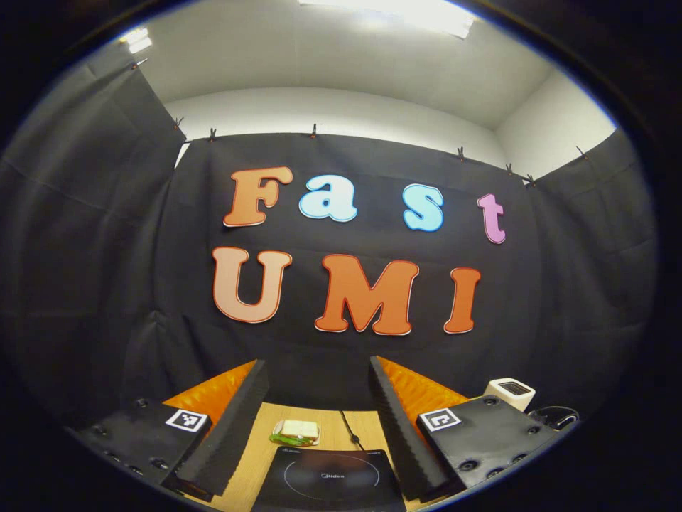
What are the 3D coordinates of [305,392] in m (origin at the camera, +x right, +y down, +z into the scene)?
(-0.119, 0.599, 0.710)

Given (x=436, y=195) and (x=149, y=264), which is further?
(x=436, y=195)

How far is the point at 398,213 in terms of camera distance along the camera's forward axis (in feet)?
2.801

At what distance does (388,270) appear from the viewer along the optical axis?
31.56 inches

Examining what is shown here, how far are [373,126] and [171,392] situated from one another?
110.43 inches

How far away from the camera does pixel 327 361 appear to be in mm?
746

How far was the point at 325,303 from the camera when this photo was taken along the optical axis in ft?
2.520

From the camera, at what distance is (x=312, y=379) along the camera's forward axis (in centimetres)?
72.7

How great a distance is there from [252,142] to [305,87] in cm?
199.4

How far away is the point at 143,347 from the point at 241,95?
3.137 metres

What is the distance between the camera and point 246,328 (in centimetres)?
73.8

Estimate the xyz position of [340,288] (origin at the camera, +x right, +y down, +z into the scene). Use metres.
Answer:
(0.000, 0.127, 0.774)

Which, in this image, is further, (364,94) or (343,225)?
(364,94)

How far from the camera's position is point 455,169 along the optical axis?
97.9 centimetres

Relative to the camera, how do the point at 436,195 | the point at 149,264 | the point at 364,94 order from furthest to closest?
the point at 364,94 > the point at 436,195 > the point at 149,264

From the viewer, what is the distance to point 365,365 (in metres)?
0.753

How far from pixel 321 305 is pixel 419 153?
0.950 metres
